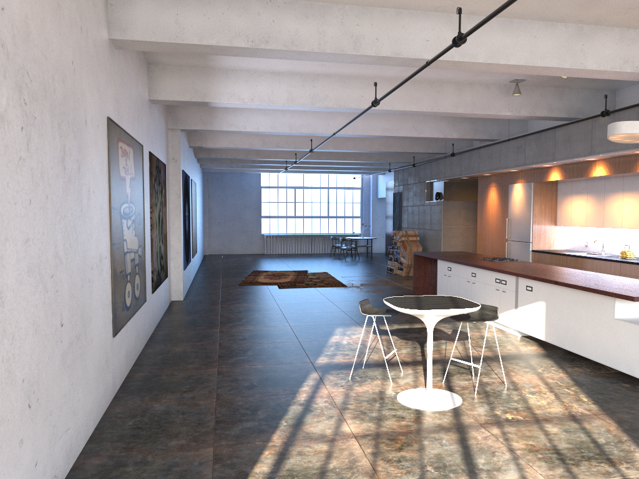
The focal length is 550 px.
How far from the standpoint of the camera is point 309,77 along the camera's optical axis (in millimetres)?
8634

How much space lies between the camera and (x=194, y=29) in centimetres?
548

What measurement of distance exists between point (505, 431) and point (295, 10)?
4.50 m

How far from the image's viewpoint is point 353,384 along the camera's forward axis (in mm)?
5791

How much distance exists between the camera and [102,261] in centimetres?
495

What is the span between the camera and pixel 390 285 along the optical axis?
45.3 feet

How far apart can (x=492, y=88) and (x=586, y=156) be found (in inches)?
74.9

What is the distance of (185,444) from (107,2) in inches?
163

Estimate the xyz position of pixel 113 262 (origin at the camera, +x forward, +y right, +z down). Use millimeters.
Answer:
(5388, -2240, 110)

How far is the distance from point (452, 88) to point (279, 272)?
8935mm

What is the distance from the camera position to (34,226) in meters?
3.18

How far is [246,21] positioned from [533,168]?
7.54m

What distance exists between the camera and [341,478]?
3.73 meters

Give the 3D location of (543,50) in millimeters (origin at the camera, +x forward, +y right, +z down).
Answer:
(6283, 2281, -2291)

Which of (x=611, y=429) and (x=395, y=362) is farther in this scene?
(x=395, y=362)

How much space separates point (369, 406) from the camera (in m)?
5.13

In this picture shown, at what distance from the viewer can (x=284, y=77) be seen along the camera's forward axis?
28.1 feet

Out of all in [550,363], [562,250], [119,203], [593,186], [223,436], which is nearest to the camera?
[223,436]

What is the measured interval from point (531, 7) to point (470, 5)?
666 millimetres

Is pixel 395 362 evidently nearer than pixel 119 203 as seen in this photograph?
No

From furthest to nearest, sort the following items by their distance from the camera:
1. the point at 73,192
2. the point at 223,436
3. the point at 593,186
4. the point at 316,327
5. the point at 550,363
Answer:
the point at 593,186, the point at 316,327, the point at 550,363, the point at 223,436, the point at 73,192

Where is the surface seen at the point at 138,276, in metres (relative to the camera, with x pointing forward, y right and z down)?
(6.93, -2.57, 0.31)

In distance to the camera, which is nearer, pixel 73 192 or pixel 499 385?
pixel 73 192
